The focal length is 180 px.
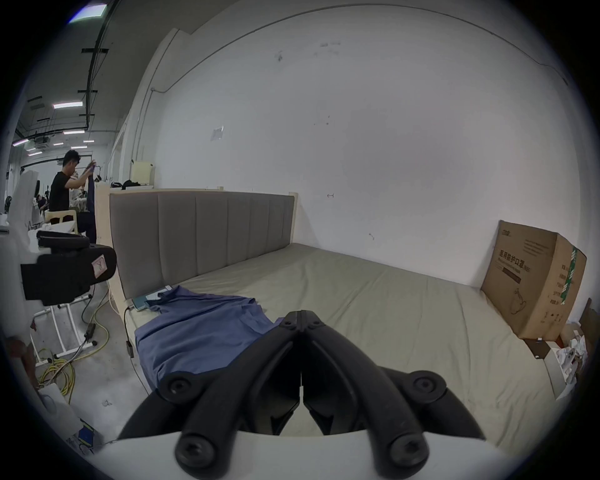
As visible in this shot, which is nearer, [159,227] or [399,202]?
[159,227]

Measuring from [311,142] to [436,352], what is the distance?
4.595ft

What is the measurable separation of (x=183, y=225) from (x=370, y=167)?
3.615 ft

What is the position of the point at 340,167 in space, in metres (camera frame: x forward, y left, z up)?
(1.140, -0.283, 0.503)

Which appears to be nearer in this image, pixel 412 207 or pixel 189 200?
pixel 189 200

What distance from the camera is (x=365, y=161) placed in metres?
1.053

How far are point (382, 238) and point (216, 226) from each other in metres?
0.987

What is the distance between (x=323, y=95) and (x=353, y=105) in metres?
0.270

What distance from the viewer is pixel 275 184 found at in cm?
140.3

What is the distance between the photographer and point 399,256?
3.467 ft

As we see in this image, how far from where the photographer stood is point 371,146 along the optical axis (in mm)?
1012

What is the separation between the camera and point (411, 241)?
1005mm

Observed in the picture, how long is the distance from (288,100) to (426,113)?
1.089 meters

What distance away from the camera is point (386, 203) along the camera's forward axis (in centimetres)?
104.5

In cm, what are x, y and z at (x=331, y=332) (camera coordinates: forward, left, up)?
(8.1, -1.6, -4.7)

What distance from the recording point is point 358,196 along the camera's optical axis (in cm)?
112.2

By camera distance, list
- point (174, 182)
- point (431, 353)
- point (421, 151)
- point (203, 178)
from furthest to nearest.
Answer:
point (174, 182) → point (203, 178) → point (421, 151) → point (431, 353)

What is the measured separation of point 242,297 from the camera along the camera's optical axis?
1.852 ft

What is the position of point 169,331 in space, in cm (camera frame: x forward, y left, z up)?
(33.1, 32.9, -23.1)

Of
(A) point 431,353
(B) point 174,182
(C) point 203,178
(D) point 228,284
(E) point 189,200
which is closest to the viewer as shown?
(A) point 431,353

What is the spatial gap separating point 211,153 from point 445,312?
94.56 inches

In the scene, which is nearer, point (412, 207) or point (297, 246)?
point (412, 207)

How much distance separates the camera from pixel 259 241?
0.996 metres
